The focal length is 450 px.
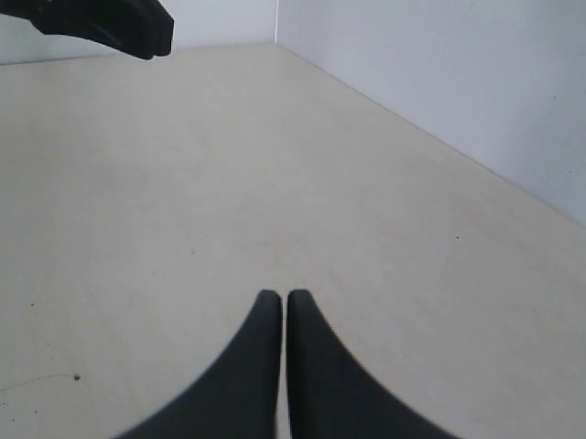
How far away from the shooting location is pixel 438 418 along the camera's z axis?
278 millimetres

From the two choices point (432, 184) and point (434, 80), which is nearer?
point (432, 184)

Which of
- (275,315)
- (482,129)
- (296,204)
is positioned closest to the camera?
(275,315)

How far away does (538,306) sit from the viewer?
36.4 cm

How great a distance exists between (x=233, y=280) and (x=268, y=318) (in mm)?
277

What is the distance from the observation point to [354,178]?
52.3 centimetres

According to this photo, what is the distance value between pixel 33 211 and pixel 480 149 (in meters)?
0.503

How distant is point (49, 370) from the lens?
0.950 ft

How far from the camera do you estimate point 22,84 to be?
706 mm

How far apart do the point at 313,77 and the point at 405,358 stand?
61.7 cm

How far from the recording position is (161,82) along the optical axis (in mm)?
754

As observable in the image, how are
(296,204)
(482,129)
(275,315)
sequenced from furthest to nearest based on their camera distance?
(482,129)
(296,204)
(275,315)

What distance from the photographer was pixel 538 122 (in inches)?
19.08

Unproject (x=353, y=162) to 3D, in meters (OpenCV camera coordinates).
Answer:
(0.077, -0.045, 0.558)

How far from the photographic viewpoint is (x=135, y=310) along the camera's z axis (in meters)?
0.336

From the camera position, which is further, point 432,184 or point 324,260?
point 432,184

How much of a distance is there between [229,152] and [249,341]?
1.584 feet

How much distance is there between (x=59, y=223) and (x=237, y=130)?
268 mm

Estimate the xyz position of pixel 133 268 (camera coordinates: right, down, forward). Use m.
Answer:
(-0.131, 0.057, 0.374)

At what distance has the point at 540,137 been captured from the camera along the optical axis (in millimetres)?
487

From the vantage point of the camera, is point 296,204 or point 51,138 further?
point 51,138

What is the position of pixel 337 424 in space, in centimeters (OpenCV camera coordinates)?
(0.6, 3.1, 6.2)

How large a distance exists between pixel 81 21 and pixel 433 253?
1.091ft
